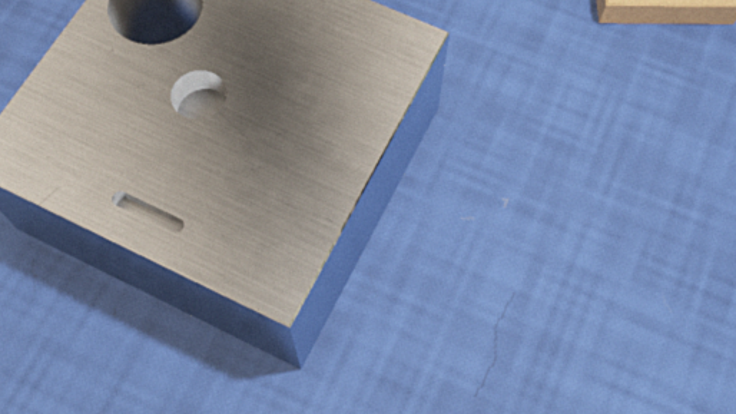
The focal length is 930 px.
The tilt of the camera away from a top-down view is 23°.
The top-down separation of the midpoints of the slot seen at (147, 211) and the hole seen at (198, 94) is 0.039 m.
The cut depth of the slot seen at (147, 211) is 0.005 m.
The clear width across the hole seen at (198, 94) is 0.017 m.
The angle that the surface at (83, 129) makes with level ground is 0°.
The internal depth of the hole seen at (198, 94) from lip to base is 0.011 m.
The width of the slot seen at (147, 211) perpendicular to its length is 0.005 m.
